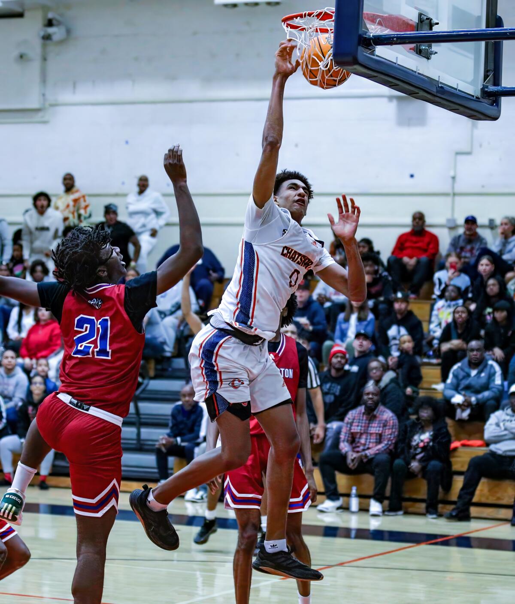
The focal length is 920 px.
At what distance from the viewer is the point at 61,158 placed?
18625 mm

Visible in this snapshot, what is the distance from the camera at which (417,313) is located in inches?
581

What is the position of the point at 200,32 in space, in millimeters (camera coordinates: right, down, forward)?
(-1096, -5195, 17703)

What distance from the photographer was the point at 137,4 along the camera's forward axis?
1822 centimetres

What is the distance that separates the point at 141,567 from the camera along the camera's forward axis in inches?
303

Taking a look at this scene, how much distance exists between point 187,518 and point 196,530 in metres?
0.84

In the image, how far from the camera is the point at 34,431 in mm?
4805

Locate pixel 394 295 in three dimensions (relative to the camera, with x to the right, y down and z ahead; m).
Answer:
(2.12, -0.09, 14.23)

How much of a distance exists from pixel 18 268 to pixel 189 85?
4.86m

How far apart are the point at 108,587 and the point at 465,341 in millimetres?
7344

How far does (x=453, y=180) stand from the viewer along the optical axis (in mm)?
16125

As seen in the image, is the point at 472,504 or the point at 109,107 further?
the point at 109,107

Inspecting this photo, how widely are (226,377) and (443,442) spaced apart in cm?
649

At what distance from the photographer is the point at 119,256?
4840 millimetres

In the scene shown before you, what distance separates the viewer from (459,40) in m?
4.59

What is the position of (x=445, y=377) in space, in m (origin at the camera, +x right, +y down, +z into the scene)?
(2.56, 1.03, 12.48)

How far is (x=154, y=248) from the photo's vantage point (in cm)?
1762

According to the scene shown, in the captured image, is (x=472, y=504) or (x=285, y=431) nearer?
(x=285, y=431)

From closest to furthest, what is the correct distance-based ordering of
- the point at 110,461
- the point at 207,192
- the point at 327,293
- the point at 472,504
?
the point at 110,461
the point at 472,504
the point at 327,293
the point at 207,192

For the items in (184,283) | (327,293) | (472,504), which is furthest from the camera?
(327,293)

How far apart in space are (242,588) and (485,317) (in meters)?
8.48

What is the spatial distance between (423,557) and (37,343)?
305 inches

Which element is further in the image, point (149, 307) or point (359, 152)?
point (359, 152)
